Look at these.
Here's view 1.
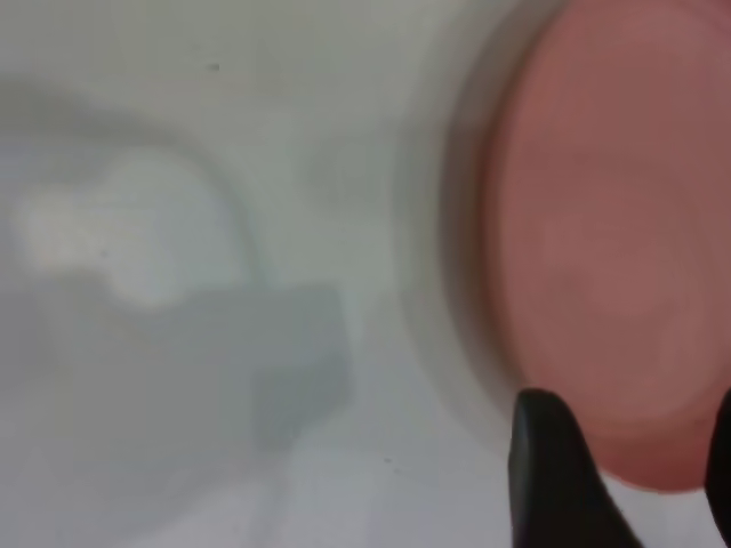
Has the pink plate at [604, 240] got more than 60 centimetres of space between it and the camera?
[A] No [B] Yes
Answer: [A] No
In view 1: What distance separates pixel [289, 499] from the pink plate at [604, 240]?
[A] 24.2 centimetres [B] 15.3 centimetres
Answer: [B] 15.3 centimetres
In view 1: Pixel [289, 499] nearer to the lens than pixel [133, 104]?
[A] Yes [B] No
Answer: [B] No
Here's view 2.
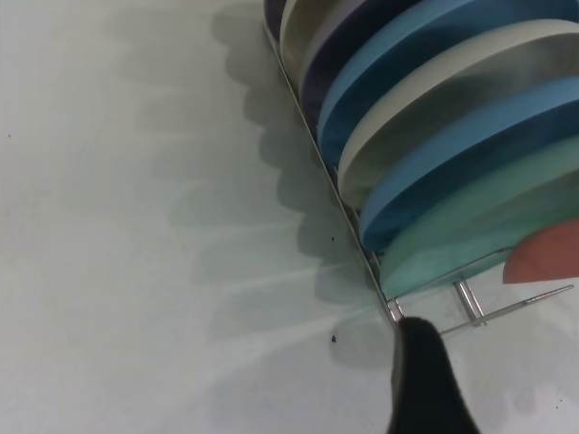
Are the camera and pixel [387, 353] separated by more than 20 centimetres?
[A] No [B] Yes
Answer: [B] Yes
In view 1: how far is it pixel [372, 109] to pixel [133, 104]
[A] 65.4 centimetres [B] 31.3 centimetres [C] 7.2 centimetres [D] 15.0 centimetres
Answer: [C] 7.2 centimetres
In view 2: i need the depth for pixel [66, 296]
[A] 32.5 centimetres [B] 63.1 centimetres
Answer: [A] 32.5 centimetres
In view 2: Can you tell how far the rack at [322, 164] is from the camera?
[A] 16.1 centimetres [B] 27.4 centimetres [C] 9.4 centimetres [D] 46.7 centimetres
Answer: [D] 46.7 centimetres
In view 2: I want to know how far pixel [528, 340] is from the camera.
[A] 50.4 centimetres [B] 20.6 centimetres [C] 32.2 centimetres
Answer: [A] 50.4 centimetres
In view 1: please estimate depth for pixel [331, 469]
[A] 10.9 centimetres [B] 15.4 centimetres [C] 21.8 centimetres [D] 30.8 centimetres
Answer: [C] 21.8 centimetres
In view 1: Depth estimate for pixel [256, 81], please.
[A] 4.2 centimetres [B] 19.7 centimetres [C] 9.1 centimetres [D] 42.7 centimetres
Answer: [B] 19.7 centimetres
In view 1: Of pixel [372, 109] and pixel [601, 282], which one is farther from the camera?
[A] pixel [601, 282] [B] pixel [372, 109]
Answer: [A] pixel [601, 282]
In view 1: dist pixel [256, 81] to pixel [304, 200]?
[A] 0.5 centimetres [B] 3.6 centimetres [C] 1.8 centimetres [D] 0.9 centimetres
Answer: [B] 3.6 centimetres
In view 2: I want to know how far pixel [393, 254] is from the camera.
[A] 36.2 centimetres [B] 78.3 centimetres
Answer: [A] 36.2 centimetres
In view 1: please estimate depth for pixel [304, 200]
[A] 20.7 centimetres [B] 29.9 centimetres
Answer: [A] 20.7 centimetres
